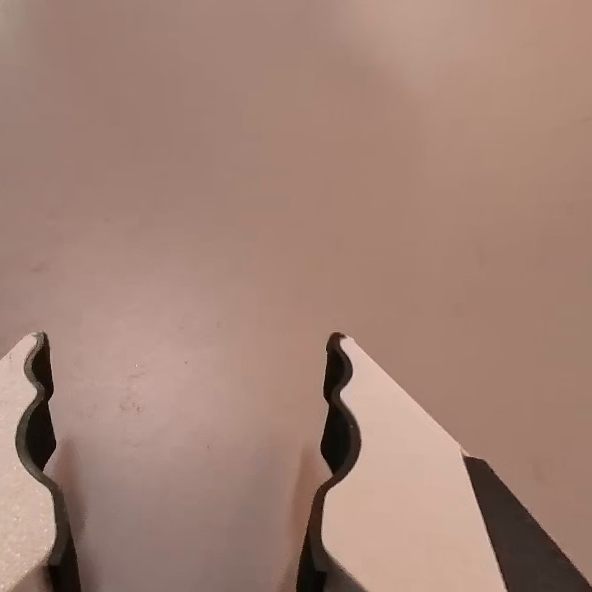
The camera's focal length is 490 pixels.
estimated depth of point x=96, y=195 ... 23.0 centimetres
camera range gap point x=83, y=316 over point x=47, y=575 ... 13.8 centimetres
point x=48, y=74 distance from lens ... 26.5 centimetres
point x=559, y=116 depth ... 32.6 centimetres
foreground pick, point x=580, y=374 vs point x=512, y=94 ... point x=580, y=374
